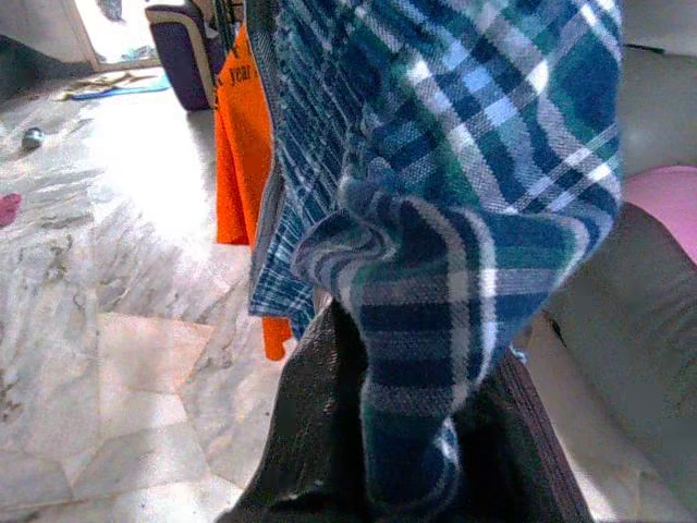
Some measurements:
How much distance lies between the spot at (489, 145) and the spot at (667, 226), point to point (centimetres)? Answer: Approx. 70cm.
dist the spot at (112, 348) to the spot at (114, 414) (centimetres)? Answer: Approx. 19cm.
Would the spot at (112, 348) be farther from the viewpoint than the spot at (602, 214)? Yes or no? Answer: Yes.
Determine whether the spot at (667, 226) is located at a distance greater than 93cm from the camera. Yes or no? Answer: No.
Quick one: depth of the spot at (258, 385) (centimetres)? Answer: Approx. 97cm.
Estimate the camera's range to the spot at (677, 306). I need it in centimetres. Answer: Approx. 60cm.
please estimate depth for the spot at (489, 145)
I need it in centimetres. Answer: Approx. 7cm.
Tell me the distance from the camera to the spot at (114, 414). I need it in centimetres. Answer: Approx. 93cm.
